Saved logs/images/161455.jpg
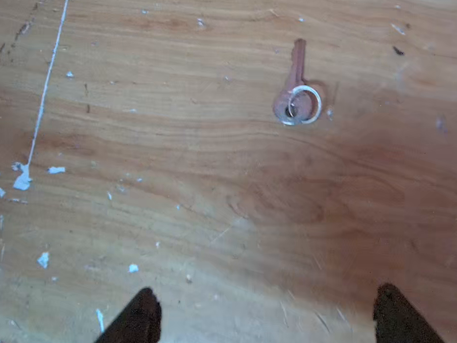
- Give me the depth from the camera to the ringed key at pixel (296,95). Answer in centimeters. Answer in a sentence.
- The depth is 16.4 cm.
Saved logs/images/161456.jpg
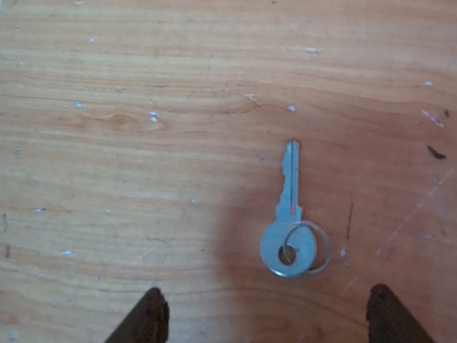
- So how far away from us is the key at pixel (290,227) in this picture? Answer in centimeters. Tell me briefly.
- Maybe 12.0 cm.
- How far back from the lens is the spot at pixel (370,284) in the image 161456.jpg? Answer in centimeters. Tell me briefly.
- Around 11.2 cm.
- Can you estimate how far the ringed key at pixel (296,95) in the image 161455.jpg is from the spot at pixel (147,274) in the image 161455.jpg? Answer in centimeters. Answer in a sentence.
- It comes to 11.1 cm.
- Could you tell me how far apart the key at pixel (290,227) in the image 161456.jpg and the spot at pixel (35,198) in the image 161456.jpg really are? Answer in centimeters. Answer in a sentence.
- The distance is about 10.9 cm.
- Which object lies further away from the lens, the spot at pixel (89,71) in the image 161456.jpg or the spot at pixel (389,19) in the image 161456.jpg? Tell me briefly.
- Probably the spot at pixel (89,71) in the image 161456.jpg.
